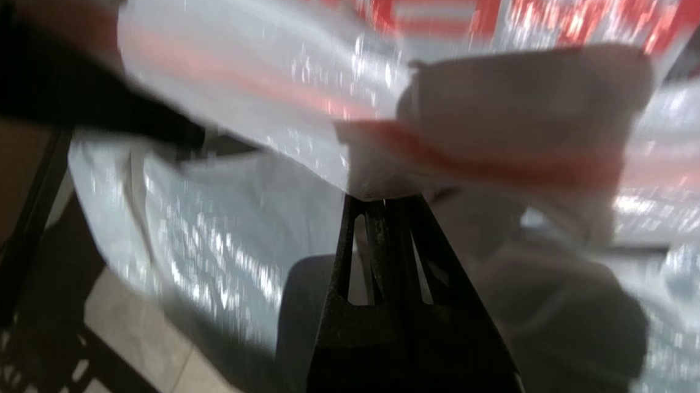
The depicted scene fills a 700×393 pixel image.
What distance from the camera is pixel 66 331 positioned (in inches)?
22.01

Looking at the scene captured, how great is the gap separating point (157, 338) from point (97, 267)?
0.456 ft

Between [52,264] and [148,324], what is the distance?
196 mm

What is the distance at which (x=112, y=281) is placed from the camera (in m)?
0.539

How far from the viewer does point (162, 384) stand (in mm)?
502

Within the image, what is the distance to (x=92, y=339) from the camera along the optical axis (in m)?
0.543

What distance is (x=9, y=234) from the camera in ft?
1.819

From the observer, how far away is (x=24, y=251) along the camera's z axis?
1.884ft

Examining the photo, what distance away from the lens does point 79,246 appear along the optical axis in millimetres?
562

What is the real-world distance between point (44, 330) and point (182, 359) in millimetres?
249

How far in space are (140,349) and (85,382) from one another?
109 millimetres

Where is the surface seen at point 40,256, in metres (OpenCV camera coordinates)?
(-0.461, 0.089, 0.584)

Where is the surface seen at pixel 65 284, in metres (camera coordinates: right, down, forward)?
(-0.412, 0.128, 0.566)

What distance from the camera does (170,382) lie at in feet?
1.637

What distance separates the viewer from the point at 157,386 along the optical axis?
50.4 centimetres

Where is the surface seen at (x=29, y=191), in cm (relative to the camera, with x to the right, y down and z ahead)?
(-45.4, -0.7, 55.6)
